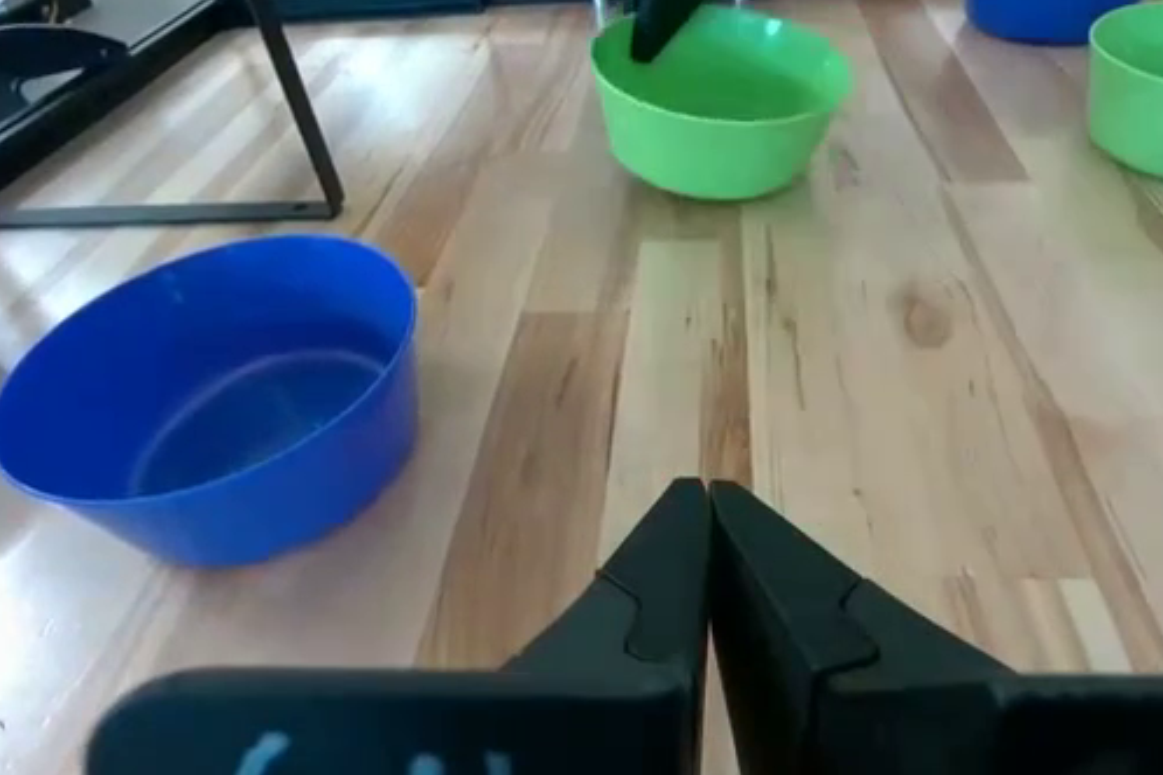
Do you know how wide the green bowl is, in mm? No need to be exact.
~102 millimetres
